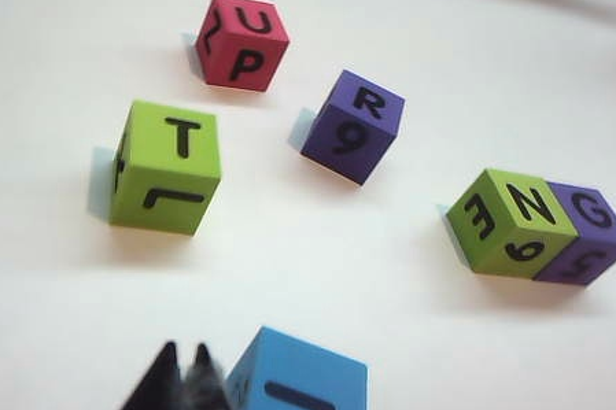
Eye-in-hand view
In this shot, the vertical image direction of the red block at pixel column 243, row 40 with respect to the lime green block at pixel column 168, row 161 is up.
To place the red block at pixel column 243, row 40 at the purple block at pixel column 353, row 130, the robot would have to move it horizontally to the right in the image.
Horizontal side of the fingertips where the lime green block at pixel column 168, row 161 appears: left
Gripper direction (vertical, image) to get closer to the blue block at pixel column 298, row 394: down.
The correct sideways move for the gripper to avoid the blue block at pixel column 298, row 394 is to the left.
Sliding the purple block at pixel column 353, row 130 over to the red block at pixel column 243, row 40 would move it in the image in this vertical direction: up.
